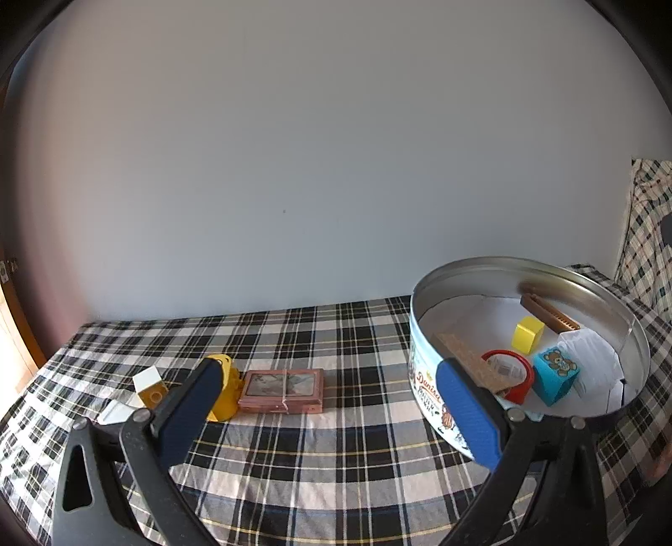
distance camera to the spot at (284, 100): 240 mm.
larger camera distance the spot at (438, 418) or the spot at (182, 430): The spot at (438, 418).
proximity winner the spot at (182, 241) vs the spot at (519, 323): The spot at (519, 323).
